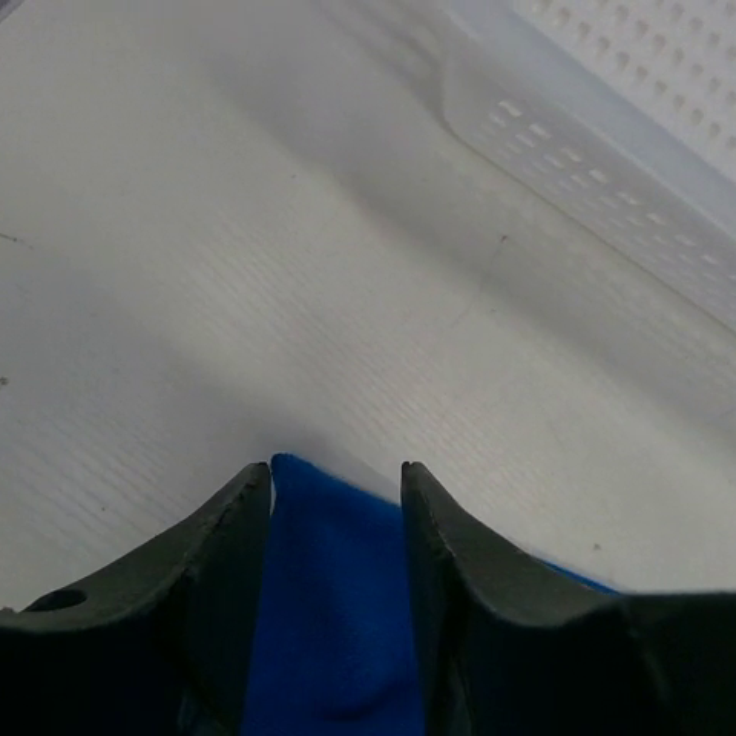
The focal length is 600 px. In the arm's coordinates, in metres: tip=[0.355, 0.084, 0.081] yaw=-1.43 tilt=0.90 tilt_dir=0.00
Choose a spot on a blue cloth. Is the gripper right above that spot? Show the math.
Blue cloth: pixel (335, 647)
Where the gripper would land: (312, 450)
Error right in the image ≈ 0.008 m
Error up in the image ≈ -0.067 m
Image right, in the arm's axes = (cos(yaw), sin(yaw)) = (cos(-1.43), sin(-1.43)) = (0.140, -0.990)
Image up, in the arm's axes = (-sin(yaw), cos(yaw)) = (0.990, 0.140)
Move = error right × image right + error up × image up = 0.008 × (0.140, -0.990) + (-0.067) × (0.990, 0.140) = (-0.065, -0.017) m
Goal = tip + move = (0.355, 0.084) + (-0.065, -0.017) = (0.290, 0.067) m
Distance to move = √((-0.065)² + (-0.017)²) = 0.067 m
Lined up (within 0.02 m)? 0.067 ≥ 0.02, so no
